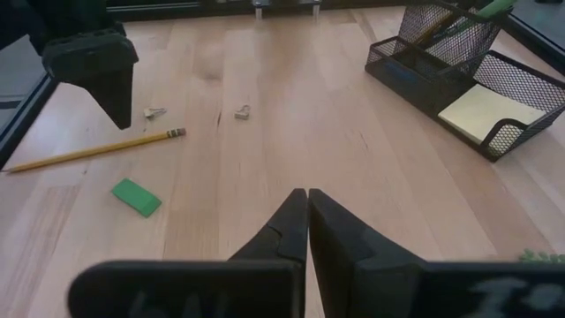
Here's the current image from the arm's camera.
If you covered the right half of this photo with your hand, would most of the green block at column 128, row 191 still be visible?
Yes.
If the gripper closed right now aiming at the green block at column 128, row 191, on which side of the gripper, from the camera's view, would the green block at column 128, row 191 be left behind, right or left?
Left.
